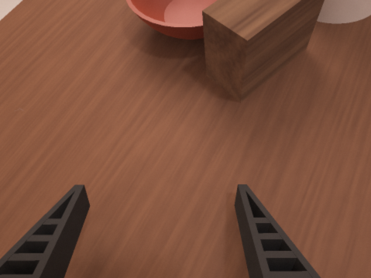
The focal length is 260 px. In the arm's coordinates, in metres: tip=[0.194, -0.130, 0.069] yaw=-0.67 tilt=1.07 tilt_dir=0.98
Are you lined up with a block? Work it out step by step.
Block: pixel (255, 40)
Going straight down, the gripper lands at: (167, 202)
Offset right in the picture ≈ 0.051 m
Offset up in the picture ≈ 0.068 m
Picture right, in the arm's axes = (cos(yaw), sin(yaw)) = (cos(-0.67), sin(-0.67)) = (0.784, -0.621)
Picture up, in the arm's axes = (-sin(yaw), cos(yaw)) = (0.621, 0.784)
Move = offset right · picture right + offset up · picture up = 0.051 · (0.784, -0.621) + 0.068 · (0.621, 0.784) = (0.082, 0.022) m
Target = tip + move = (0.194, -0.130) + (0.082, 0.022) = (0.276, -0.108) m
Length of the move = √(0.082² + 0.022²) = 0.085 m
Lined up (within 0.02 m)? 0.085 ≥ 0.02, so no
